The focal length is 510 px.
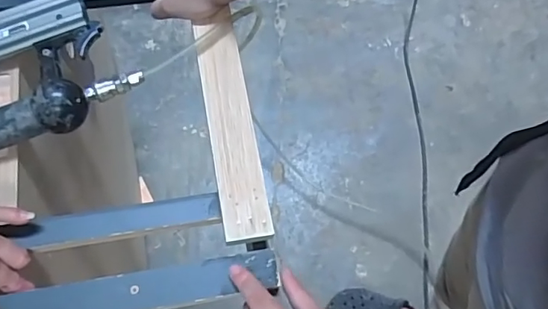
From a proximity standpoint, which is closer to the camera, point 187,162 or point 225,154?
point 225,154

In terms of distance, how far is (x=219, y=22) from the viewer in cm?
54.6

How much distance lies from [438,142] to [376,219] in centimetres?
27.1

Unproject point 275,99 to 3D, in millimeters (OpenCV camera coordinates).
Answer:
(5, -153, 1411)

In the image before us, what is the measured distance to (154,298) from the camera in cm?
44.9

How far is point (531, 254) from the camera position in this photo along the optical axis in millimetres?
433

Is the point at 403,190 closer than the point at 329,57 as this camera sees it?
Yes

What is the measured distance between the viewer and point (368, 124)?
4.601 feet

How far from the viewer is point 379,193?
131.8cm

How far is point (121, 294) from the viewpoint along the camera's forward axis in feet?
1.465

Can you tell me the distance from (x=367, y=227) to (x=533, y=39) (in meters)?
0.778

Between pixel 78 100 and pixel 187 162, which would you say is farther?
pixel 187 162

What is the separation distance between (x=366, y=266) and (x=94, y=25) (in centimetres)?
94.1

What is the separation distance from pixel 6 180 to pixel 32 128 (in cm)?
6.0

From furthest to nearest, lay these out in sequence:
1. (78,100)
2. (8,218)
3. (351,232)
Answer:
1. (351,232)
2. (78,100)
3. (8,218)

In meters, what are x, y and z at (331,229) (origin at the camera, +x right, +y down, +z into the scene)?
(0.146, 0.189, 1.306)

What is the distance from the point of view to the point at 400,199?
131.3 cm

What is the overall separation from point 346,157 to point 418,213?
0.228 metres

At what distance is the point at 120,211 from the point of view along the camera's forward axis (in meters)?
0.473

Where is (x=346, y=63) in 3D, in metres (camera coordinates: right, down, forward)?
(0.210, -0.263, 1.473)

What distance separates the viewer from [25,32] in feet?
1.725

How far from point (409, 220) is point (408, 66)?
0.448 meters

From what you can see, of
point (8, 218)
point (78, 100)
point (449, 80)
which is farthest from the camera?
point (449, 80)
